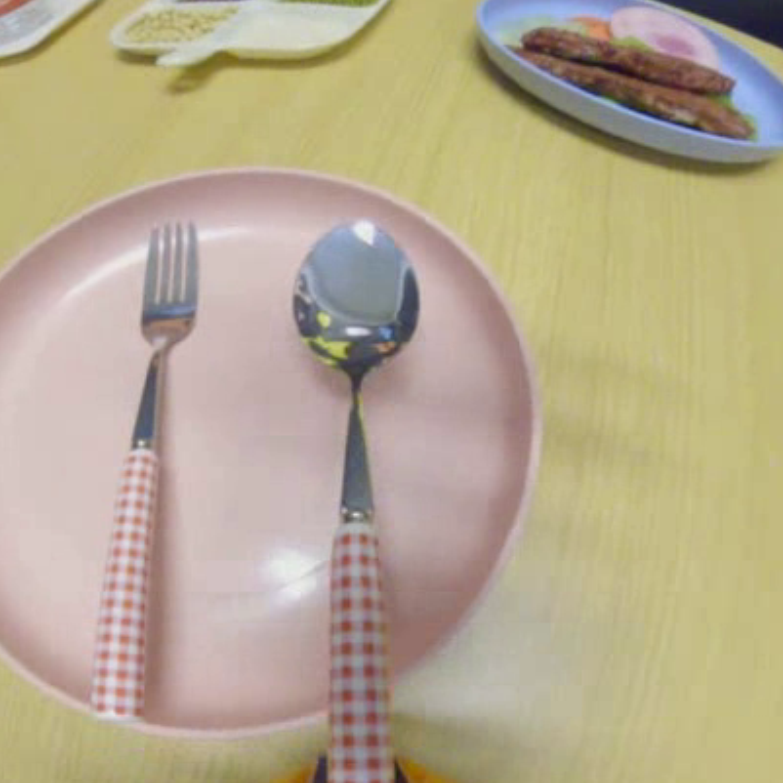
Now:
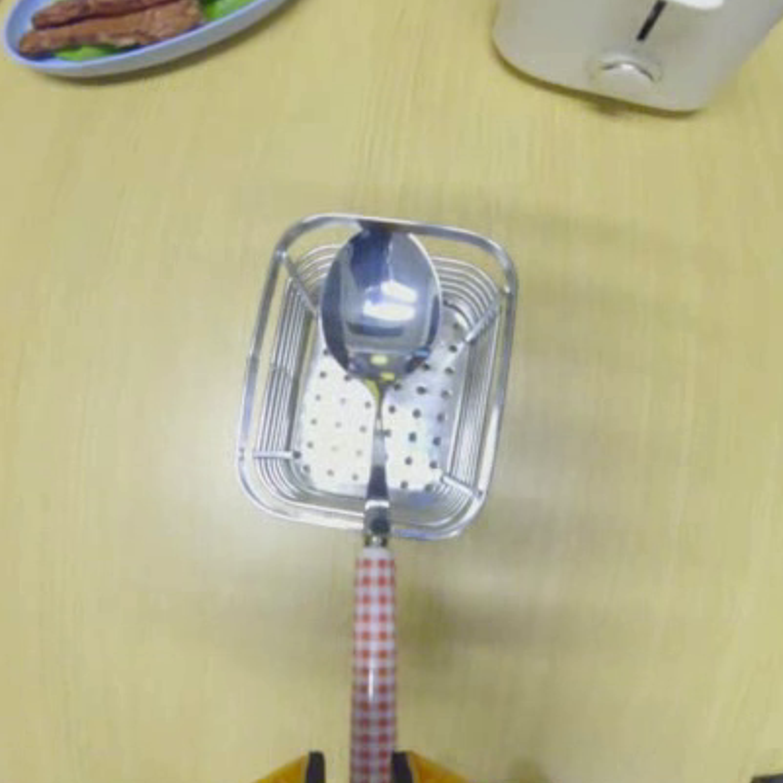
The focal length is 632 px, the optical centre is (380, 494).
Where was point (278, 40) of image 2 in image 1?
[780, 183]
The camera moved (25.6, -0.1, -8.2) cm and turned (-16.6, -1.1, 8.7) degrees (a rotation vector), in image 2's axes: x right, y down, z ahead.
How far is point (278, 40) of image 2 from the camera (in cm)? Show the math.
In image 1: (780, 183)
Lens distortion: too large to triangulate
Depth by eye ≈ 26.7 cm
